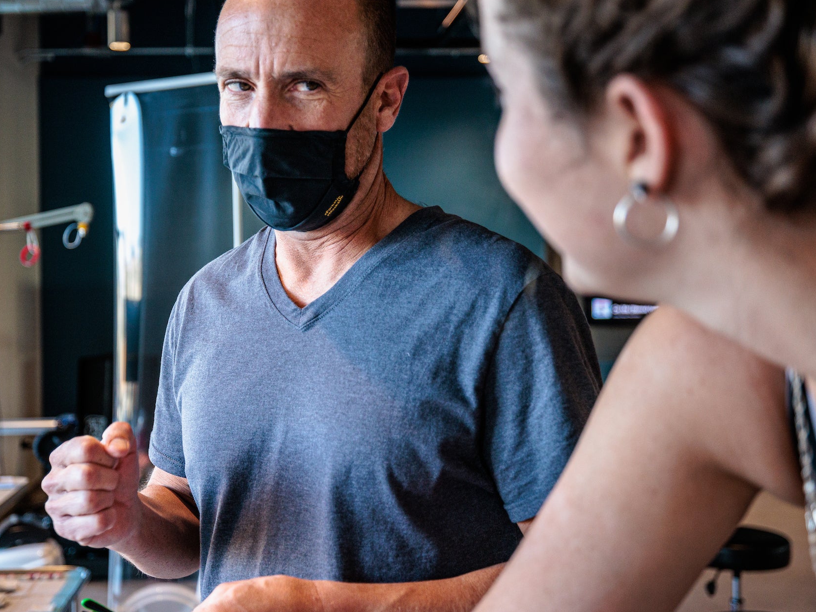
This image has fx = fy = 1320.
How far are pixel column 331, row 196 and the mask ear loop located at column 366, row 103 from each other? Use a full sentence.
From pixel column 331, row 196 to the mask ear loop located at column 366, row 103 it is 12 cm.

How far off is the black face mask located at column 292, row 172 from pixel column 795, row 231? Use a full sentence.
distance from pixel column 795, row 231 to the black face mask located at column 292, row 172 is roughly 72 cm

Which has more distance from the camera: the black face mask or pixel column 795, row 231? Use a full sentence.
Out of pixel column 795, row 231 and the black face mask, the one further from the camera is the black face mask.

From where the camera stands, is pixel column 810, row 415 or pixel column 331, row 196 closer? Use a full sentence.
Measured from the camera, the closer of pixel column 810, row 415 and pixel column 331, row 196 is pixel column 810, row 415.

